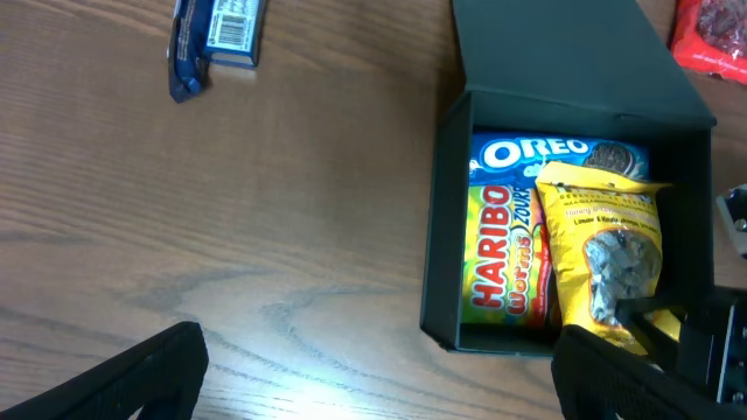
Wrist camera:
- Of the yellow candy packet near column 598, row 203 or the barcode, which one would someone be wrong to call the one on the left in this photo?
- The yellow candy packet
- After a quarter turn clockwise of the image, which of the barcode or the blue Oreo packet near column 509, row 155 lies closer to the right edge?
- The barcode
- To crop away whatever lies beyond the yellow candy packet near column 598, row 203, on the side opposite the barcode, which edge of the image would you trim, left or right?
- Right
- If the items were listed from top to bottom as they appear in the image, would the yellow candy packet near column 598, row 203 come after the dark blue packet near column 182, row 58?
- Yes
